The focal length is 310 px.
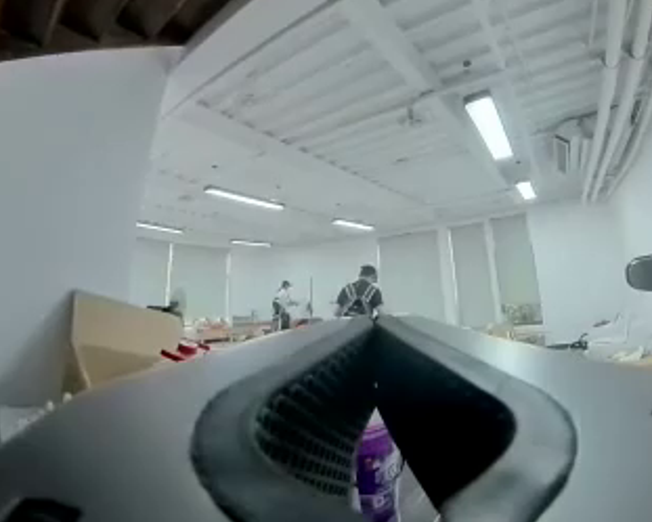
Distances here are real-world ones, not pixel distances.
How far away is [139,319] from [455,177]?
3.900m

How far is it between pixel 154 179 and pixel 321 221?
8.443ft

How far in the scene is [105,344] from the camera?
1251 millimetres

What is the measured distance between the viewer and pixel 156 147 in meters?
3.081

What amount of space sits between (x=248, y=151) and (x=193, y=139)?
0.575m

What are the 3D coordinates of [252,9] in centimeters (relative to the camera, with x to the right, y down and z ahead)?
(-37.0, -107.4, 109.9)

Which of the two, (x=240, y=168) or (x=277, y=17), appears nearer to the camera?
(x=277, y=17)

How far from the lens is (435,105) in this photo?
1897mm

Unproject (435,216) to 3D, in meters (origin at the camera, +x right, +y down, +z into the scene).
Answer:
(1.718, -0.647, 4.807)

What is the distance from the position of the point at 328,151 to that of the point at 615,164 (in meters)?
3.589

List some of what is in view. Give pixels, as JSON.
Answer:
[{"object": "tub", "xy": [374, 466]}]

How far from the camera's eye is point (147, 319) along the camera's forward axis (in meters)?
1.493

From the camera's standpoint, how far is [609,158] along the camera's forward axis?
2.379 m

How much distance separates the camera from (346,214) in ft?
16.916

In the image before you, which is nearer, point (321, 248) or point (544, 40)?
point (544, 40)

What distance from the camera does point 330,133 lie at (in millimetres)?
2771

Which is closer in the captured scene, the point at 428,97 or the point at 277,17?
the point at 277,17

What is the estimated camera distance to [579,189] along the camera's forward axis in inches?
153.21
